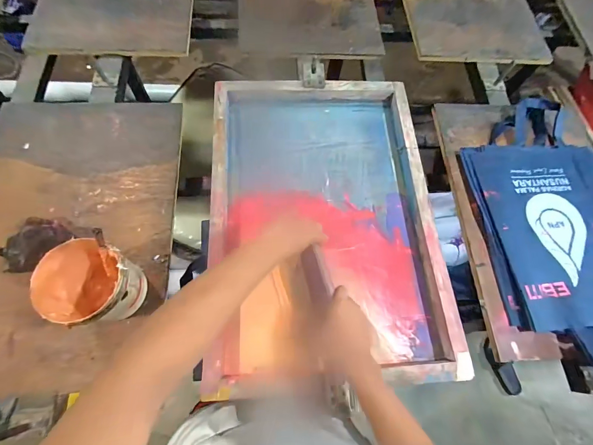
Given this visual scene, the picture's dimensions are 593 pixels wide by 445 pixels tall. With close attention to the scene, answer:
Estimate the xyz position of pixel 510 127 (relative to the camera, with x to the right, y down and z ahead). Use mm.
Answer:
(536, -238, 765)

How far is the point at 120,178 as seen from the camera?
653mm

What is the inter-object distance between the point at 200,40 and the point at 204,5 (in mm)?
204

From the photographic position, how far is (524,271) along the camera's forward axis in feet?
2.50

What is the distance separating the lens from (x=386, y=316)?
57.8 cm

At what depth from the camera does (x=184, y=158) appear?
1.52 meters

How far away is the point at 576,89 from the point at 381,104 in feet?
5.35

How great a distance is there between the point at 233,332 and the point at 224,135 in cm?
41.5

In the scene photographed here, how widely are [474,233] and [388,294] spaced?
9.54 inches

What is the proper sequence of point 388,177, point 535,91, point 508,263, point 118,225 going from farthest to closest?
point 535,91 > point 508,263 > point 388,177 > point 118,225

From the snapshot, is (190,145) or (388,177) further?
(190,145)

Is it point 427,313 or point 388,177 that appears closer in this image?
point 427,313

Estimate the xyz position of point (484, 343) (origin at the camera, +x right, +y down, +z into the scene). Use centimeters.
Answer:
(84.8, 54.6, 137.6)

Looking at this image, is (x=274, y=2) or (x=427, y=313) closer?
(x=427, y=313)

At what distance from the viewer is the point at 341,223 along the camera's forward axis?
2.107 ft

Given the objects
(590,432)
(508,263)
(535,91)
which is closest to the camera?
(508,263)

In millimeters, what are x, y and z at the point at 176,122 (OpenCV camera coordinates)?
(-277, -230, 706)

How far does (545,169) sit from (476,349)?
984mm

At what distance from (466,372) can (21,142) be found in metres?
1.00

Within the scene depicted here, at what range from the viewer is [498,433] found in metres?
1.38

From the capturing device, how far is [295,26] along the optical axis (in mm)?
901

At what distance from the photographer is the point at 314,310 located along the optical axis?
0.53 metres

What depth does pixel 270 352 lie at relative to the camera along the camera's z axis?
551 millimetres
